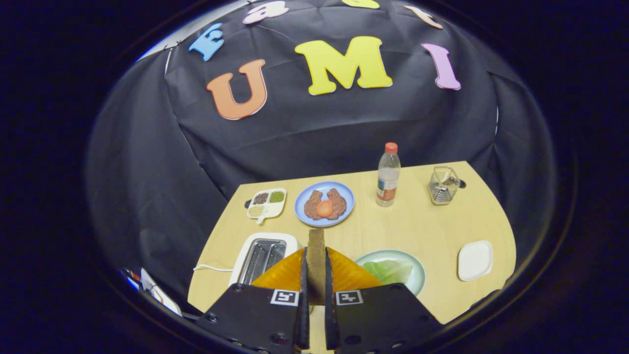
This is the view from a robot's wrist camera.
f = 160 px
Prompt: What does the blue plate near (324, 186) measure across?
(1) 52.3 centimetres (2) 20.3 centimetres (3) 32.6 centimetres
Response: (2) 20.3 centimetres

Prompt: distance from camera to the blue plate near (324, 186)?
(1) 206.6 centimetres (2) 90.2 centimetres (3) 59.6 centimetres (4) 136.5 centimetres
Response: (3) 59.6 centimetres

